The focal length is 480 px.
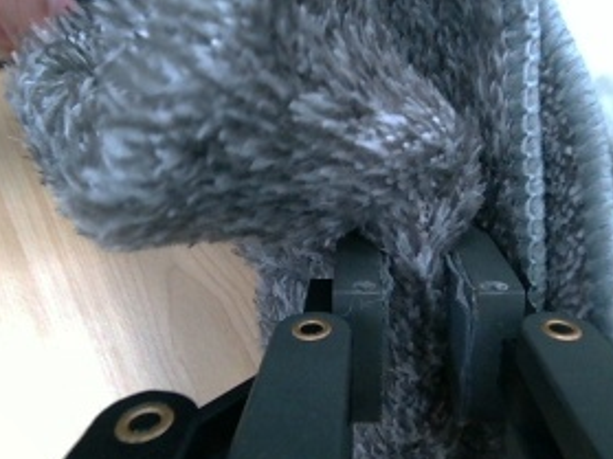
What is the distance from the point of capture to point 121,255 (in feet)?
0.638

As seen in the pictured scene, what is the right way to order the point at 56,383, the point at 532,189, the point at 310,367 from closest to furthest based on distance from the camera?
the point at 310,367, the point at 532,189, the point at 56,383

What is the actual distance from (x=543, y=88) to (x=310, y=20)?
46 millimetres

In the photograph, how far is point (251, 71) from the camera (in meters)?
0.074

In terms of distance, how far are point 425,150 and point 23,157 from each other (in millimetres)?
194

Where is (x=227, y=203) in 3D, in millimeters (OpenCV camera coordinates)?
(-14, -5, 88)

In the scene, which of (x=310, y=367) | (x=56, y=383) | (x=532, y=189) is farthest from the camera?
(x=56, y=383)

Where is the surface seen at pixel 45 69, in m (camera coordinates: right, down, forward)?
(-0.042, -0.026, 0.084)

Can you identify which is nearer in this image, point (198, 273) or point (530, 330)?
point (530, 330)

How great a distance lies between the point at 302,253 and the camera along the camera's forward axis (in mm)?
108

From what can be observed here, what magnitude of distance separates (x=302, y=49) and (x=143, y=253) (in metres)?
0.138

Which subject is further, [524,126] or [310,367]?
[524,126]

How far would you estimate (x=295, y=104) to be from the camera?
0.255ft

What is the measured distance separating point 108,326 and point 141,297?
0.049 feet

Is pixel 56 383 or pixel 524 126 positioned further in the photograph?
pixel 56 383

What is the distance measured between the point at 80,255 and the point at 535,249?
6.75 inches

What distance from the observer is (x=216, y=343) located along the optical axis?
178mm

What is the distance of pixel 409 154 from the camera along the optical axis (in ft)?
0.269

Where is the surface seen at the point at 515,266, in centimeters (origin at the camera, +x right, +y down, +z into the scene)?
(4.0, 0.7, 8.7)

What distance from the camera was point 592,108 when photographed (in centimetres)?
8.0

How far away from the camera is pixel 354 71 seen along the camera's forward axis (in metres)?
0.080

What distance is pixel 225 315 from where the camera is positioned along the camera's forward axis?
181 millimetres

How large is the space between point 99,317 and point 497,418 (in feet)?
0.504
